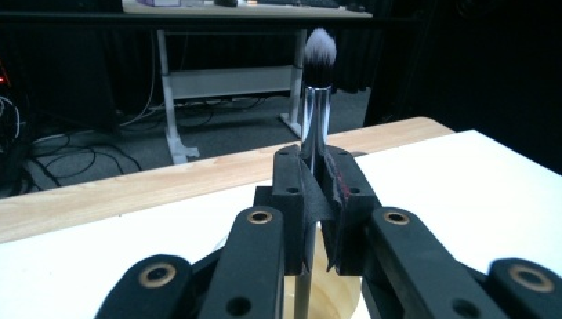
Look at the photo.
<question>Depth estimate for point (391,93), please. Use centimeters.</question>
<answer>149.7 centimeters</answer>
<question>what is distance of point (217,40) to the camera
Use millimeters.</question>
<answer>1549 millimeters</answer>
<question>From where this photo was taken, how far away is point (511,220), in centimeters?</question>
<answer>36.4 centimeters</answer>
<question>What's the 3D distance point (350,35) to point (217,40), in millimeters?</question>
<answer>920 millimeters</answer>
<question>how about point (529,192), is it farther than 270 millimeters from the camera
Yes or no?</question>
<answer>Yes</answer>
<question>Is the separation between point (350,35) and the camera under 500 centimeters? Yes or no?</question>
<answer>Yes</answer>
